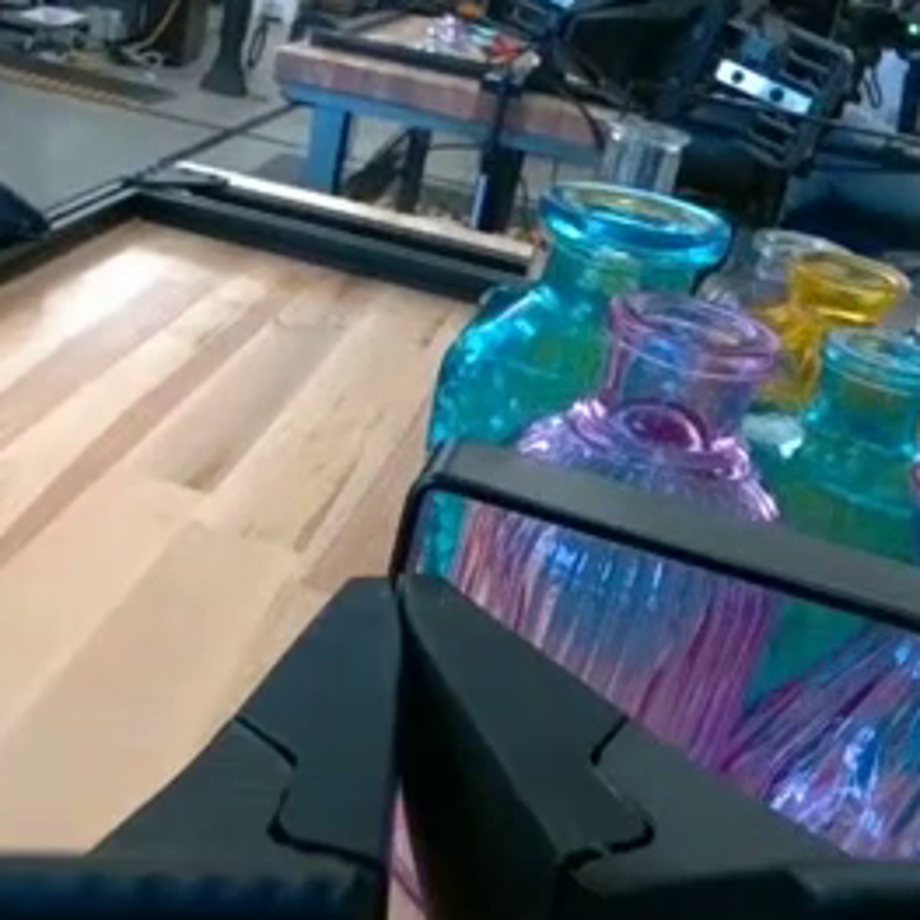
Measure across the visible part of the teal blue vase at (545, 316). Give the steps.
Actual size ~ 8.4 cm
Endpoints: (428, 437), (662, 197)
Apparent size = sqrt((662 - 428)**2 + (437 - 197)**2) = 335 px
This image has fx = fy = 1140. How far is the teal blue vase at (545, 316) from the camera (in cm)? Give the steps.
Depth = focal length * actual size / apparent size = 1140 * 8.4 / 335 = 28.6 cm
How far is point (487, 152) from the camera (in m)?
1.792
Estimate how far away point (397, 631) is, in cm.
9.1
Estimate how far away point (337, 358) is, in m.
0.626
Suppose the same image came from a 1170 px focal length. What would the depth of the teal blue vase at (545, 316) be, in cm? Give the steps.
Depth = focal length * actual size / apparent size = 1170 * 8.4 / 335 = 29.3 cm
